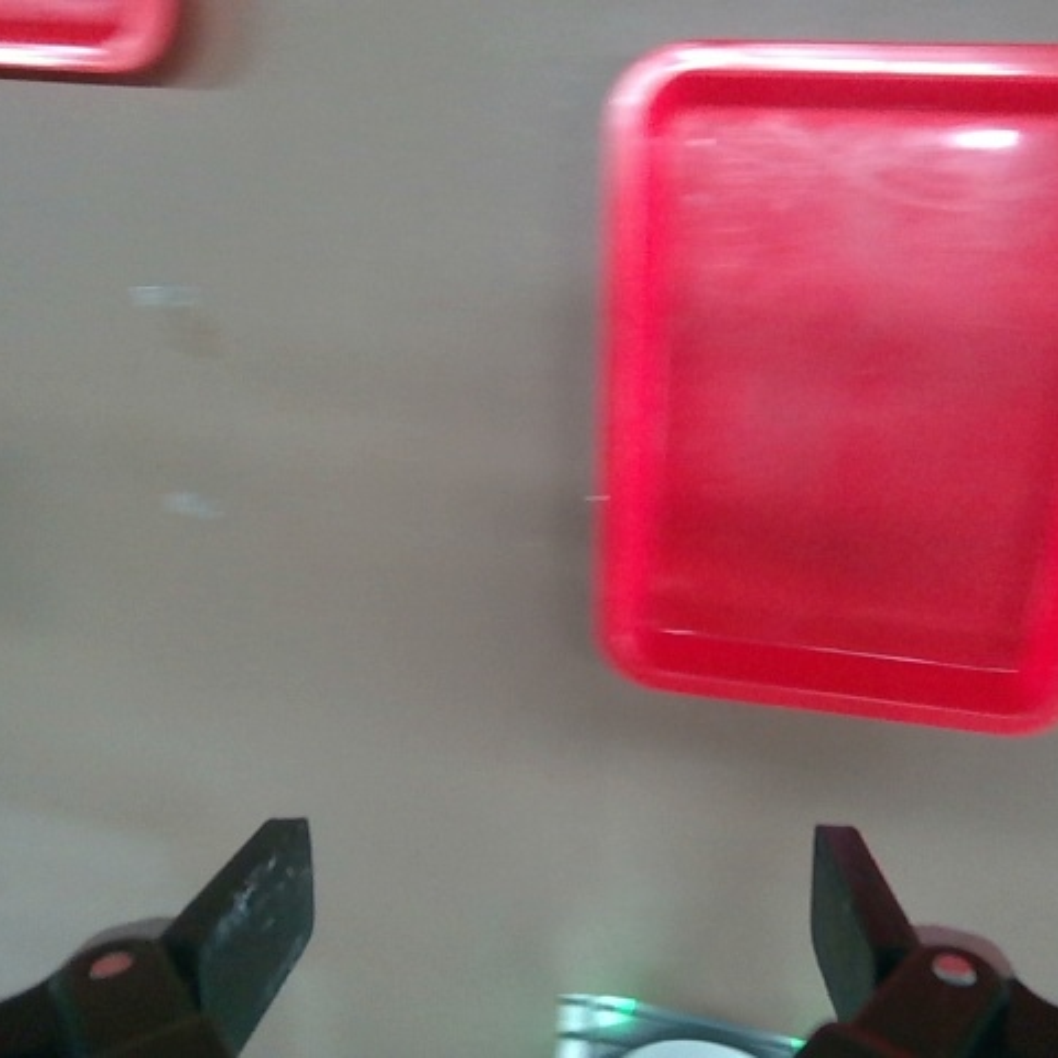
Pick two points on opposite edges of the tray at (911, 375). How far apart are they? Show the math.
True size ≈ 33.6 cm
Edges: (918, 722), (929, 48)
Size in the image = √((929 − 918)² + (722 − 48)²) = 674 px
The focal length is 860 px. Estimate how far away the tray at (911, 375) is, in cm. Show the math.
Depth = focal length × true size ÷ size in the image = 860 × 33.6 ÷ 674 = 42.9 cm
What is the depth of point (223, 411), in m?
0.52
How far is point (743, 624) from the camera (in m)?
0.51
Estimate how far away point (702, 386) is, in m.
0.46
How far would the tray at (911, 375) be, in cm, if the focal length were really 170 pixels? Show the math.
Depth = focal length × true size ÷ size in the image = 170 × 33.6 ÷ 674 = 8.5 cm
